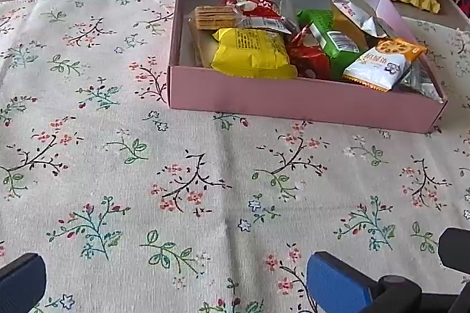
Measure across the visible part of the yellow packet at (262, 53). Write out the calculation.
Physical span ≈ 5.3 cm
Edge pixels: (215, 50), (288, 56)
Span in pixels = sqrt((288 - 215)^2 + (56 - 50)^2) = 73 px
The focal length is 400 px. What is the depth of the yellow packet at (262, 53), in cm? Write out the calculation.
Depth = focal length * physical span / span in pixels = 400 * 5.3 / 73 = 29.0 cm
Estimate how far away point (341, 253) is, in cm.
25.5
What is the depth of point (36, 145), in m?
0.31
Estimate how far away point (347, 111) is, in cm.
31.7
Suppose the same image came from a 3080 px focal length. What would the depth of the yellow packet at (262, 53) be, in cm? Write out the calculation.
Depth = focal length * physical span / span in pixels = 3080 * 5.3 / 73 = 223.6 cm
